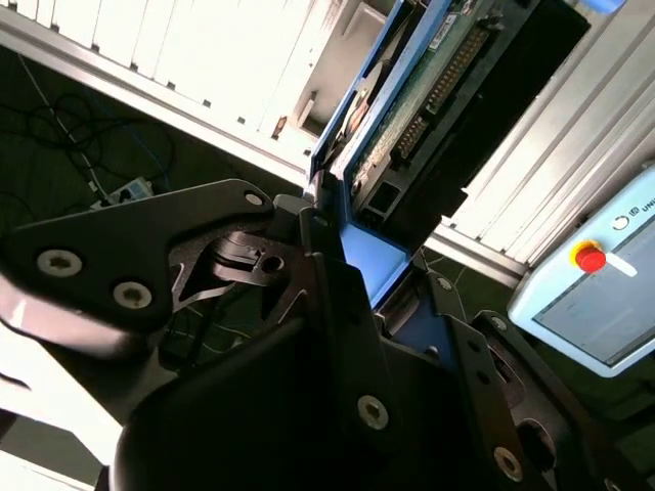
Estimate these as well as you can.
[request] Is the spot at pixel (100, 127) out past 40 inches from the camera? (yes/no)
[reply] Yes
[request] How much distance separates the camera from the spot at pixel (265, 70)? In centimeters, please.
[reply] Maybe 41.5 centimeters.
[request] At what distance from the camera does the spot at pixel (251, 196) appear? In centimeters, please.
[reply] Looks like 11.1 centimeters.
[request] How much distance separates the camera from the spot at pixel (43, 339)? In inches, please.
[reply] I'd estimate 2.6 inches.
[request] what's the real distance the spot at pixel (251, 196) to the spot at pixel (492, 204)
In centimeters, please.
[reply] Around 43.6 centimeters.
